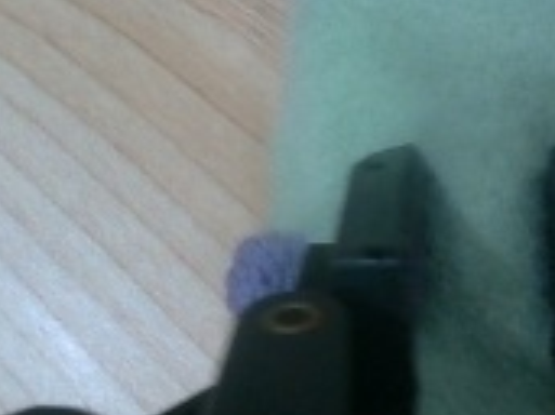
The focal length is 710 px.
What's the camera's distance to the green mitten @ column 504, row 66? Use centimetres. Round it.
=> The depth is 10 cm.
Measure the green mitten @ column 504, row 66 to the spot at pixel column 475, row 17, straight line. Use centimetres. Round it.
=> Somewhere around 1 cm.
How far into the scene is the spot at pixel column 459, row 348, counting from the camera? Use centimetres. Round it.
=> Roughly 9 cm from the viewpoint.
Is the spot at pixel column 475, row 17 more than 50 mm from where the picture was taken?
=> yes
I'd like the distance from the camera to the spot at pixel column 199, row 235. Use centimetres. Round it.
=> It's roughly 12 cm from the lens.
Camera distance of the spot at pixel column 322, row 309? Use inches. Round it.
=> About 3 in.
